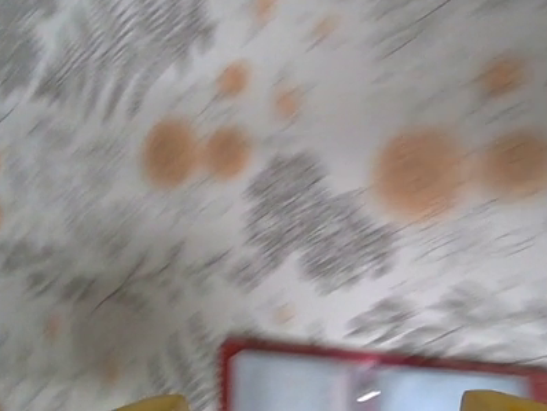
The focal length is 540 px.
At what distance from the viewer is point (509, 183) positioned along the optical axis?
209 mm

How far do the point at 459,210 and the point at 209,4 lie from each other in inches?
7.23

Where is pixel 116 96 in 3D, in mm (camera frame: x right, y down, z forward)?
(-97, -67, 341)

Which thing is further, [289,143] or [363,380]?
[289,143]

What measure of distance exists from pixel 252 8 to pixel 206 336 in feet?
0.575

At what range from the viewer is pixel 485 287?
21.0 cm

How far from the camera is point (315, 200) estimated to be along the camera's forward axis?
258 millimetres

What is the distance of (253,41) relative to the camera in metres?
0.287

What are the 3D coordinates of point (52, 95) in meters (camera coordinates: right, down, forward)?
(-0.148, -0.074, 0.375)

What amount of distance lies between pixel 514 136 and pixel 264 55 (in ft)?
0.441

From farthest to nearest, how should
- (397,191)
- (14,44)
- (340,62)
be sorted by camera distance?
1. (14,44)
2. (340,62)
3. (397,191)

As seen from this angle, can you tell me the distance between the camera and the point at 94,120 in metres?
0.350

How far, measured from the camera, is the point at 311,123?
0.263m

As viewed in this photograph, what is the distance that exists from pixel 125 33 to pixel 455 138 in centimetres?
22.1

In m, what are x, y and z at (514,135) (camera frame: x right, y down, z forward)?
(0.098, -0.028, 0.210)

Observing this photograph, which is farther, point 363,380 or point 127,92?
point 127,92

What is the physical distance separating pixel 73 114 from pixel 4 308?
0.468 feet

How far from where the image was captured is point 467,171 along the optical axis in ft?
0.718

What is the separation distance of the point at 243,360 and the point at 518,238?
0.145 meters

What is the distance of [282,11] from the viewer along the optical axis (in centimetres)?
27.8

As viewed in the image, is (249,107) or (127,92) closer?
(249,107)

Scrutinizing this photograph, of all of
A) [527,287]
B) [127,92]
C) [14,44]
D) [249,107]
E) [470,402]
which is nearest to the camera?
[470,402]

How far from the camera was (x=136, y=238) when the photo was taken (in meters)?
0.320
